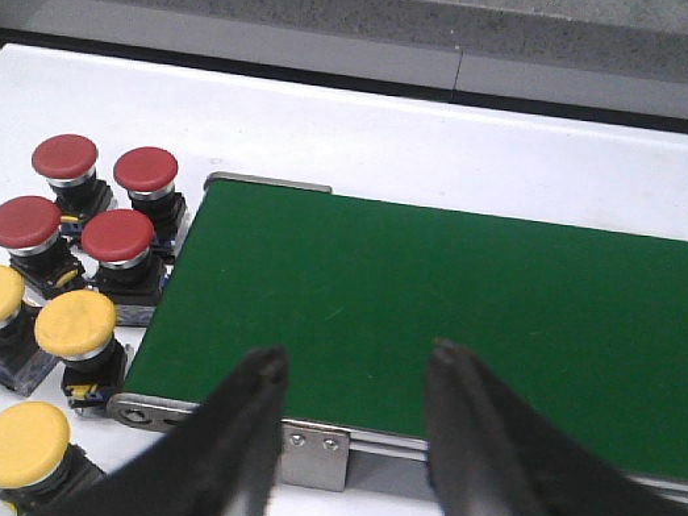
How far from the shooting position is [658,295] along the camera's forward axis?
13.97 inches

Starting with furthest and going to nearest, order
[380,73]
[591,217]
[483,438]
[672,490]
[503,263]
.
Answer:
[380,73], [591,217], [503,263], [672,490], [483,438]

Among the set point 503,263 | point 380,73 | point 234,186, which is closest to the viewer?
point 503,263

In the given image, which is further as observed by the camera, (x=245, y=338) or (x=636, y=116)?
(x=636, y=116)

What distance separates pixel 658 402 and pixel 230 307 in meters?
0.22

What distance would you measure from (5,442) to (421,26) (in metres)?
0.41

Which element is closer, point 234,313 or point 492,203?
point 234,313

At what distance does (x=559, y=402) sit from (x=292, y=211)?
18.1 centimetres

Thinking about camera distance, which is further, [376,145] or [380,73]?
[380,73]

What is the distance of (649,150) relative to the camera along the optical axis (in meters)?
0.54

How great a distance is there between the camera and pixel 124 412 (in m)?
0.31

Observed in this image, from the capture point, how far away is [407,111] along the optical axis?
559 millimetres

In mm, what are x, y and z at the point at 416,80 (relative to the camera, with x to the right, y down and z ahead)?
(64, -157, 567)

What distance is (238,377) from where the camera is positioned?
105 millimetres

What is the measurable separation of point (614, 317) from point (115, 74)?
45.8cm

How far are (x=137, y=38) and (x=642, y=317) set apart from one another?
0.48 meters

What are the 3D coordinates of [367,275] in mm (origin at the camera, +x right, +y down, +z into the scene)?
(13, 10, 356)

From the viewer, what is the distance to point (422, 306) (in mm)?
344

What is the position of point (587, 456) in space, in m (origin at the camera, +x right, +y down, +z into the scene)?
(0.030, 0.025, 0.081)

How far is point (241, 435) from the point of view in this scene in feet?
0.29

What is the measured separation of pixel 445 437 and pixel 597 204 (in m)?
0.43

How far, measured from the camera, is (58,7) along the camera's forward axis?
570 mm

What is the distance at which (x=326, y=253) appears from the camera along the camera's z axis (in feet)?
1.20
